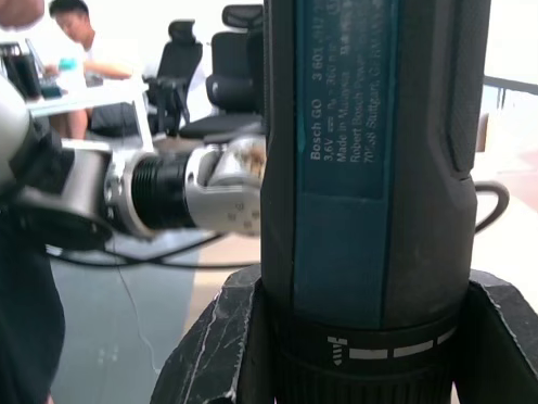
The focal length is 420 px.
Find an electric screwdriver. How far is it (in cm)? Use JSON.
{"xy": [375, 51], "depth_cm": 5.9}
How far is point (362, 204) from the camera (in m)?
0.064
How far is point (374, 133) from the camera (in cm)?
6.1
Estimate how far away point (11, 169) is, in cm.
25.4
